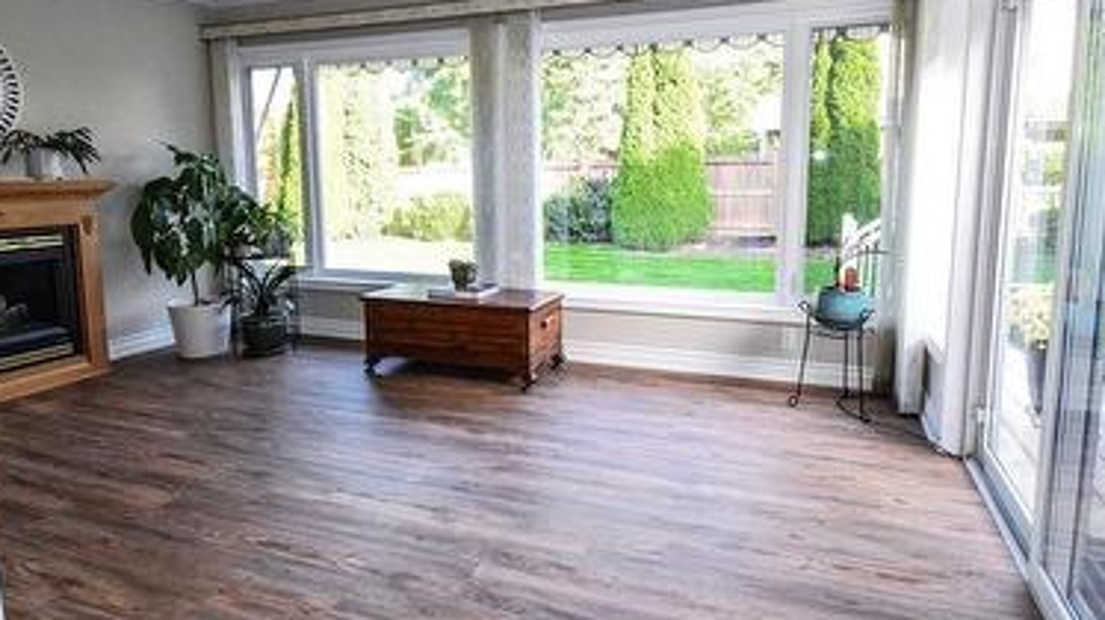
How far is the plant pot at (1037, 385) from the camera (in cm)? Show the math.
Edge pixels: (1037, 344), (1037, 418)
Physical size ~ 26.4 cm
Apparent size = 418 - 344 = 74 px
Focal length ~ 640 px
Depth = focal length * physical size / apparent size = 640 * 26.4 / 74 = 228.3 cm
